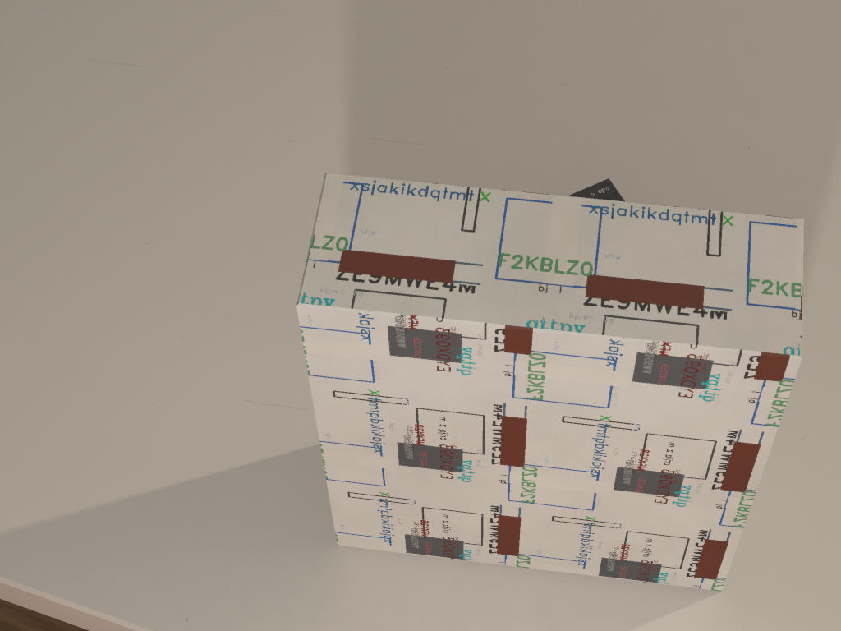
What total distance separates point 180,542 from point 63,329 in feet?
0.45

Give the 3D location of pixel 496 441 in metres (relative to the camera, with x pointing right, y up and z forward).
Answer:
(0.030, -0.050, 0.635)

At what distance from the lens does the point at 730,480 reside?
63.5 centimetres

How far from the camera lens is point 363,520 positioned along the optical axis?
717 mm

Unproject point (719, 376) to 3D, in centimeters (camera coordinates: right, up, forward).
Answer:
(10.7, -2.2, 56.9)

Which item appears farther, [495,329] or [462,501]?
[462,501]

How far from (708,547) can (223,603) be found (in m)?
0.22

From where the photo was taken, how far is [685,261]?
0.57 m

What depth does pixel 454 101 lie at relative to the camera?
0.89 m

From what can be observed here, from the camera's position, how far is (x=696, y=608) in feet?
2.38

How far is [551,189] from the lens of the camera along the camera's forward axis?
853mm

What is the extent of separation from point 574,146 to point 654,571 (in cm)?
25.7

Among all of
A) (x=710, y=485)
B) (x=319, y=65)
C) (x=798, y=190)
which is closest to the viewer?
(x=710, y=485)

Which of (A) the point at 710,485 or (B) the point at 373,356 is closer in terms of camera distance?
(B) the point at 373,356

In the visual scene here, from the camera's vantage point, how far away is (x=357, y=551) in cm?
74.3

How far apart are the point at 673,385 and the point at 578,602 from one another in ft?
0.60

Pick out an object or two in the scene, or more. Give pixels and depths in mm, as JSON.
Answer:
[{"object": "box", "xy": [547, 375], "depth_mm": 585}]

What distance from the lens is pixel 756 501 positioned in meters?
0.75
